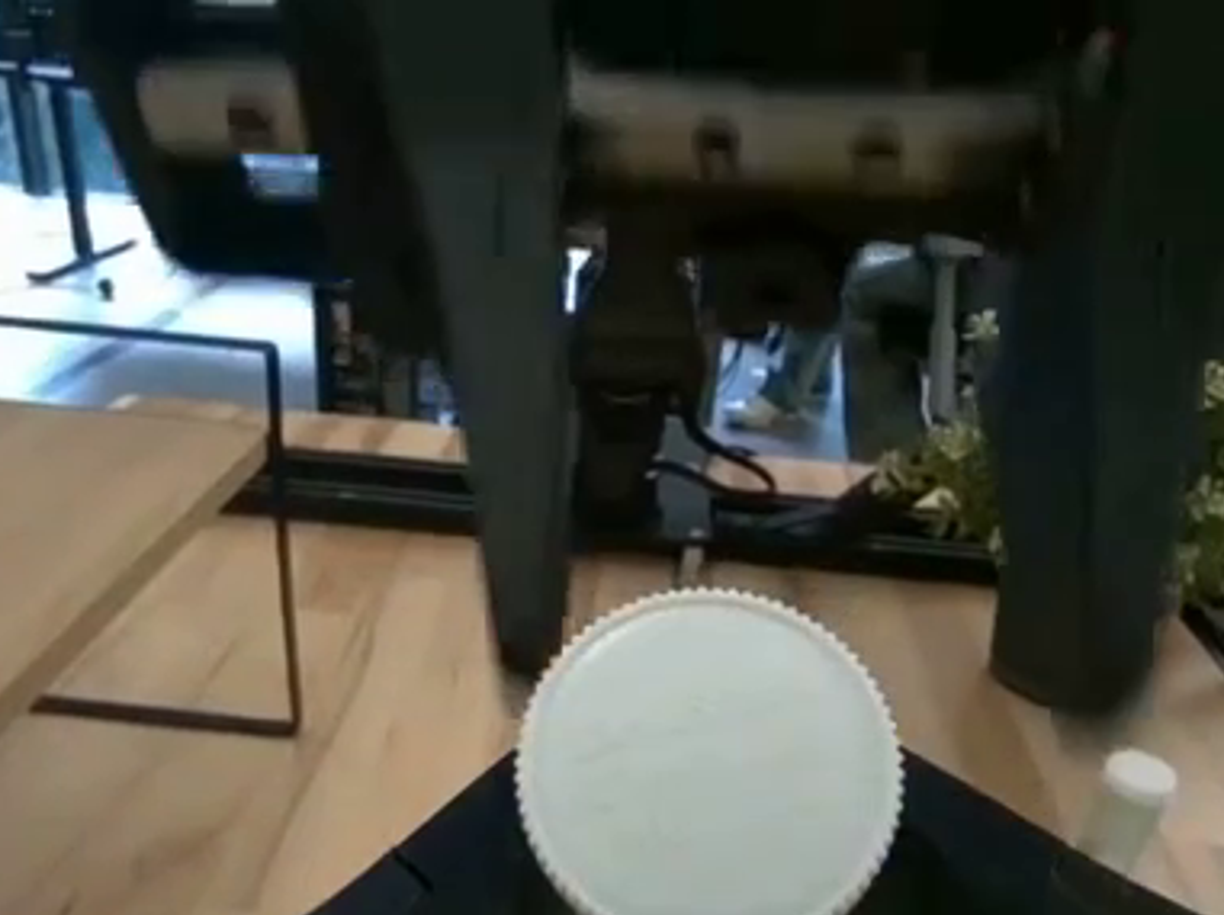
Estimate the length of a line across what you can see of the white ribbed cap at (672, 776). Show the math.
True size ≈ 2.7 cm
Edge pixels: (515, 776), (904, 776)
Apparent size = 904 - 515 = 389 px
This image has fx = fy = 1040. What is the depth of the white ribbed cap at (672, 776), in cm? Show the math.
Distance = focal length * true size / apparent size = 1040 * 2.7 / 389 = 7.2 cm
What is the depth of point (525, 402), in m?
0.095
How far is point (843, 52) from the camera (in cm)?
12.9
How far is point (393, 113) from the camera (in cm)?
11.2
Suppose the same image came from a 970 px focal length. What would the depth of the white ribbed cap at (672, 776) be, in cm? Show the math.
Distance = focal length * true size / apparent size = 970 * 2.7 / 389 = 6.7 cm
